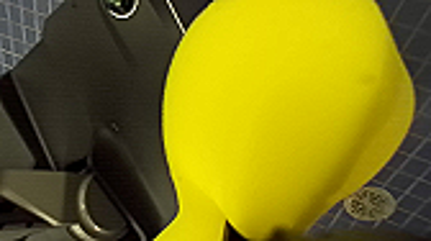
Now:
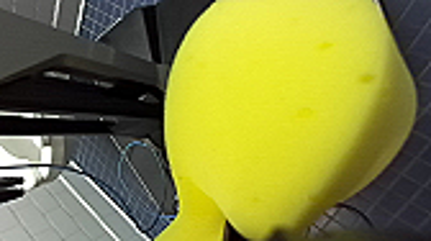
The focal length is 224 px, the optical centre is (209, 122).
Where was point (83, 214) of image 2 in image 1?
out of view
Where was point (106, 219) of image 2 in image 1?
out of view
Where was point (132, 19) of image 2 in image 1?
out of view
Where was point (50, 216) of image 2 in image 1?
out of view
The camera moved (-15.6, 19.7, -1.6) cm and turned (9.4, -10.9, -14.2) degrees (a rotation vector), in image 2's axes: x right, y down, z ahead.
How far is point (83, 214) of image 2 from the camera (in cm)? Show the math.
Same point in image 1: out of view, so can't triangulate
Depth ~ 103.7 cm
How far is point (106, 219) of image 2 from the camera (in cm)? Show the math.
Same point in image 1: out of view, so can't triangulate
Depth ~ 105.8 cm
